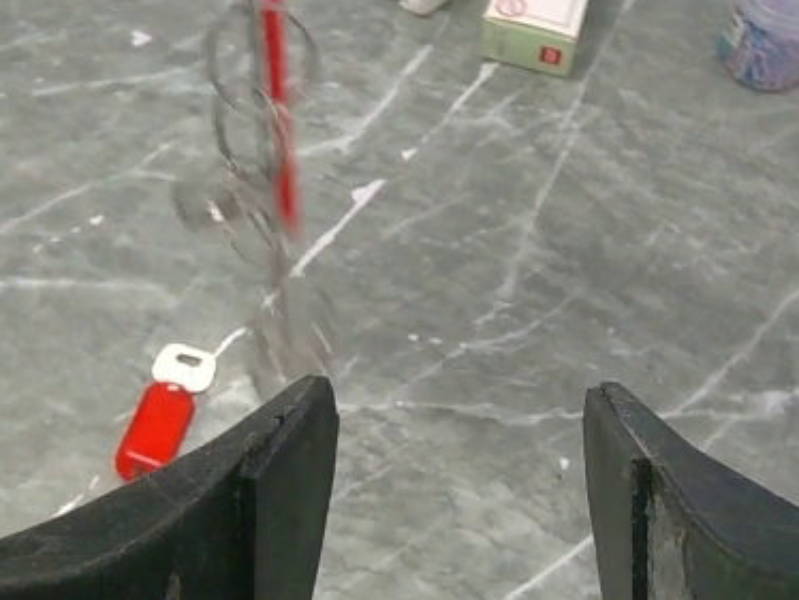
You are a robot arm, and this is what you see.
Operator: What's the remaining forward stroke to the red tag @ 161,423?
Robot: Roughly 103 millimeters.
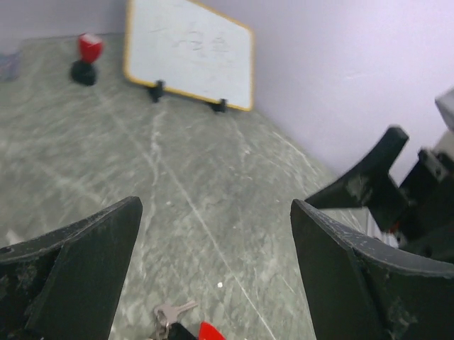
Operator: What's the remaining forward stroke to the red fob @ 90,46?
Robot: Roughly 329 millimeters.
